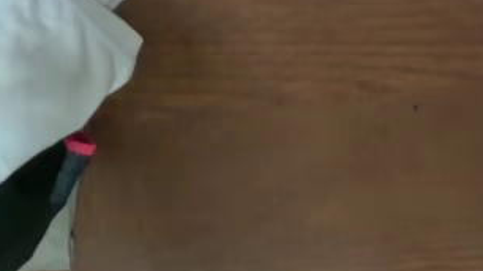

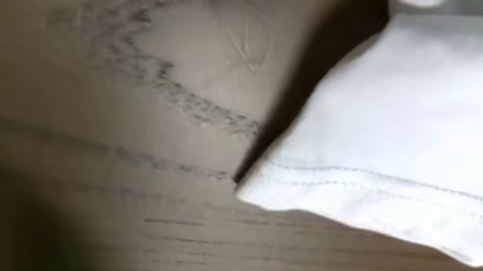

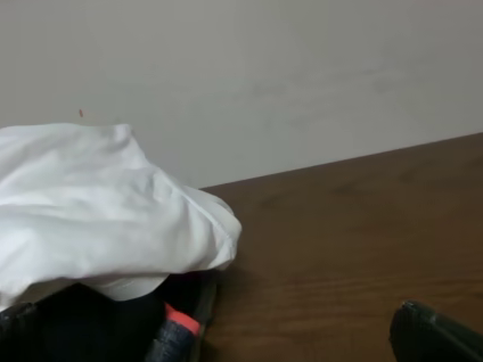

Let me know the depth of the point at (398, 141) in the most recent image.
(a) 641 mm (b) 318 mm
a
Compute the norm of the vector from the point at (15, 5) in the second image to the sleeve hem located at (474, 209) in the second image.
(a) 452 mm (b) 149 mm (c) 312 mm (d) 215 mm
b
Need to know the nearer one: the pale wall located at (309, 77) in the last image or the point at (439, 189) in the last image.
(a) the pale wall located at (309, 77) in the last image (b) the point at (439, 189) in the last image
b
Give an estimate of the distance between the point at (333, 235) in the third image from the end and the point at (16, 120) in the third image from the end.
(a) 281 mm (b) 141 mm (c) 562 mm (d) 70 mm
a
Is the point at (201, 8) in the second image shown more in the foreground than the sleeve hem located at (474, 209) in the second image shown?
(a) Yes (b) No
a
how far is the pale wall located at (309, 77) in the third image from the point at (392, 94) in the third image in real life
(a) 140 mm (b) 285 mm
a
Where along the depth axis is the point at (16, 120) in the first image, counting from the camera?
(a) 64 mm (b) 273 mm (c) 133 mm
b
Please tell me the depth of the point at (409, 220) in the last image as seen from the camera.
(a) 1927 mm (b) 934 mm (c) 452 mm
c
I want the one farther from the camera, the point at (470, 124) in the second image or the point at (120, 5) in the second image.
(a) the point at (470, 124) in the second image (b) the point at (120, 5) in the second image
a
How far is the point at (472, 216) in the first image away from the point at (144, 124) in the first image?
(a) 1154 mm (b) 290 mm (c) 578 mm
b
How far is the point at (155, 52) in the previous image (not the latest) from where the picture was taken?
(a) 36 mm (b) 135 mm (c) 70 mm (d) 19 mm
b
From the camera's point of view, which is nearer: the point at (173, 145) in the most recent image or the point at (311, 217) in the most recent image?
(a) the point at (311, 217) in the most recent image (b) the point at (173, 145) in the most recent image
a
